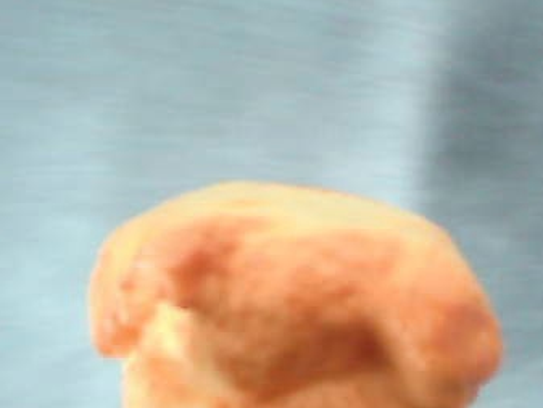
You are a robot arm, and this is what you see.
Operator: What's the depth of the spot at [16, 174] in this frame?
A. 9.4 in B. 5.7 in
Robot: A
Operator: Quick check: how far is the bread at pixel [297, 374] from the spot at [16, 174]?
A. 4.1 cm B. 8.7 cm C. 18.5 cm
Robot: C
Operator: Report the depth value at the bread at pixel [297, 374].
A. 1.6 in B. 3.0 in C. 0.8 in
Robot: B
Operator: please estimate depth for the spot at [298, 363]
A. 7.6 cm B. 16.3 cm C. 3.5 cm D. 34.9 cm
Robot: A
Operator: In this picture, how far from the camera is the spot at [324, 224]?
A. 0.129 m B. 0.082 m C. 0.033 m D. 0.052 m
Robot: B
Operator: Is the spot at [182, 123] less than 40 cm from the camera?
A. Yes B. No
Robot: A
